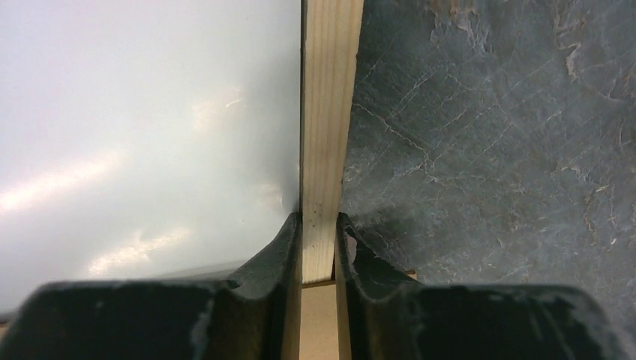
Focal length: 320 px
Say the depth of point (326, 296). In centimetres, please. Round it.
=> Maybe 18 centimetres.
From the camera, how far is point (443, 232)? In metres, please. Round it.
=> Approximately 0.18 metres.
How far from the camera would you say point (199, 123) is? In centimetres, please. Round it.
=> Around 12 centimetres.
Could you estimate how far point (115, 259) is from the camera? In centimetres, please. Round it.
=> Close to 15 centimetres.
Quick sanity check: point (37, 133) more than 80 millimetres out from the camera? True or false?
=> True
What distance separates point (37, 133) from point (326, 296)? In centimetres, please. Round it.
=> Close to 14 centimetres.
